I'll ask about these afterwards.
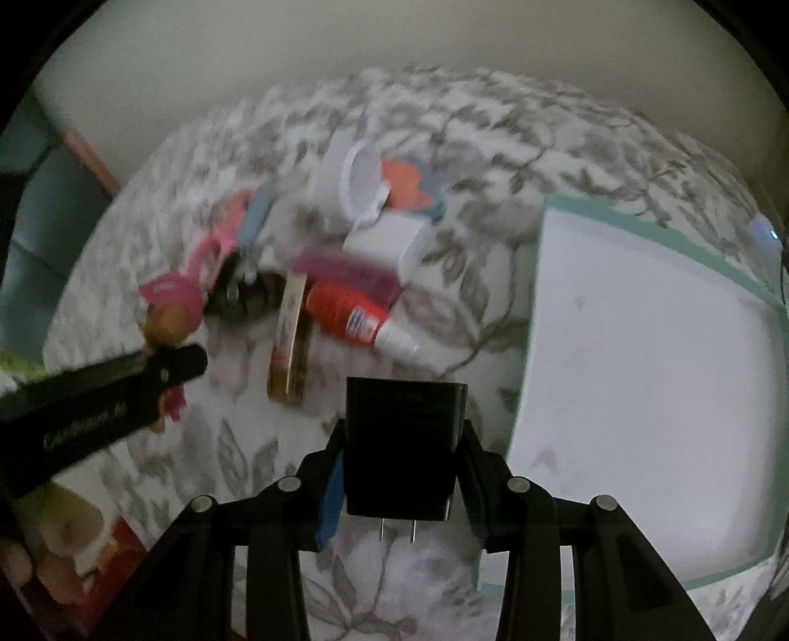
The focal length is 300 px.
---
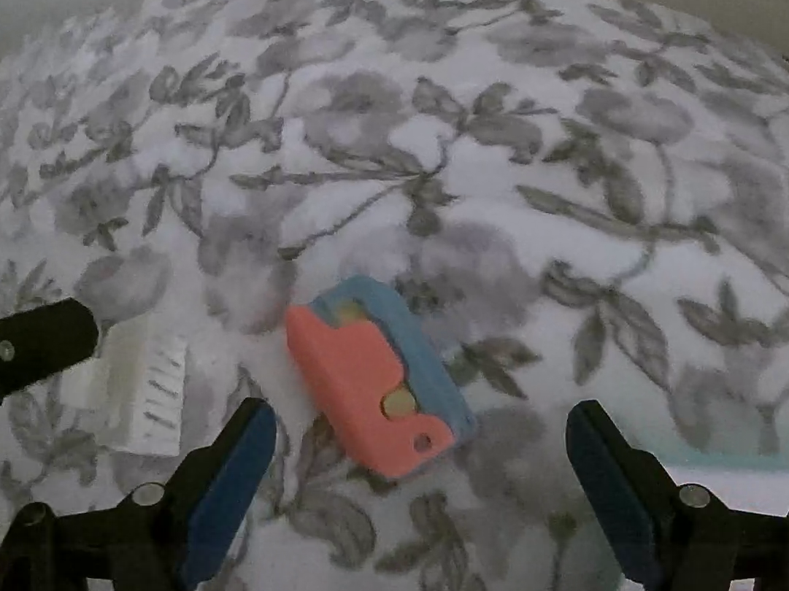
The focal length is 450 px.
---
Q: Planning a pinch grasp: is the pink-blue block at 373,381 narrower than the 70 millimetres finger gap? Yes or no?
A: yes
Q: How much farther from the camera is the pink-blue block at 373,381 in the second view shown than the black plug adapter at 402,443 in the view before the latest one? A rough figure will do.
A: 46 millimetres
